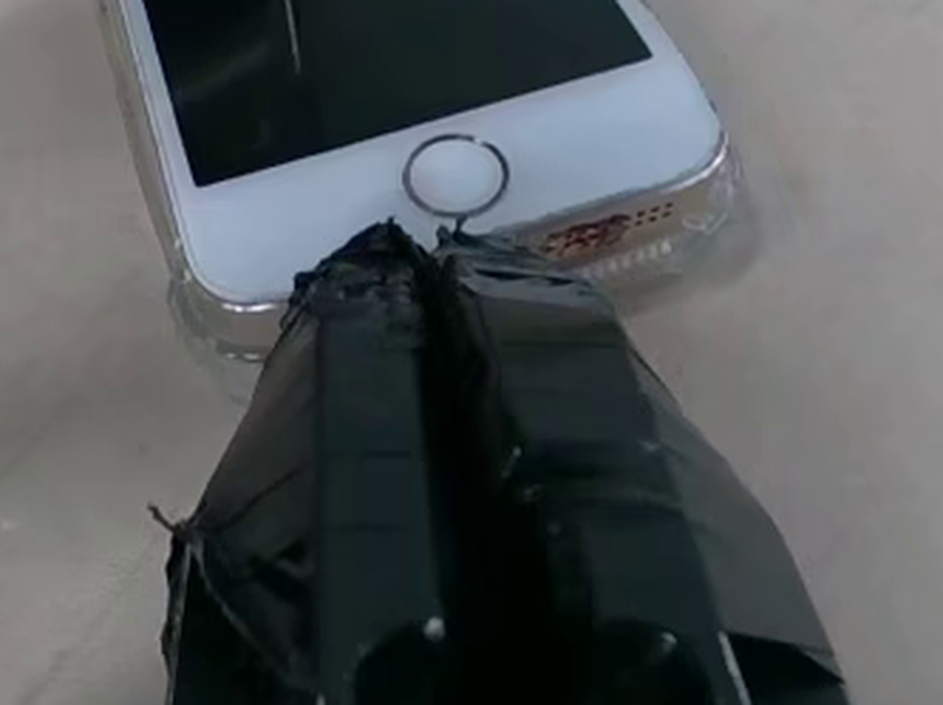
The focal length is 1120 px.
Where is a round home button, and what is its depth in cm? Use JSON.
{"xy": [454, 174], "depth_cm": 11.2}
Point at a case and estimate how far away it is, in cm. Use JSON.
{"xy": [638, 244], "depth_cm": 11.4}
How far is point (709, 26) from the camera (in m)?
0.131
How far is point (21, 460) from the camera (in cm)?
11.2
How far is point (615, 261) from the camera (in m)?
0.115
